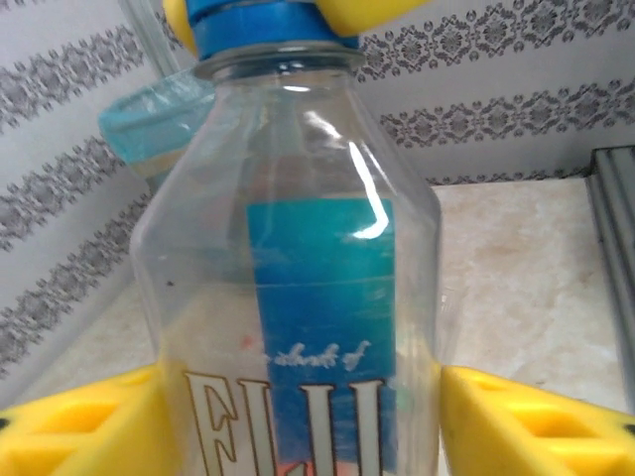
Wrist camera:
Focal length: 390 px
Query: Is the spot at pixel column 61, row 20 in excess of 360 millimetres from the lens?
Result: yes
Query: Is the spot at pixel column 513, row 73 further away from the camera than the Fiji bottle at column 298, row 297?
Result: yes
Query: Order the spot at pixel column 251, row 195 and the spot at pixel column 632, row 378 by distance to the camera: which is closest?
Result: the spot at pixel column 251, row 195
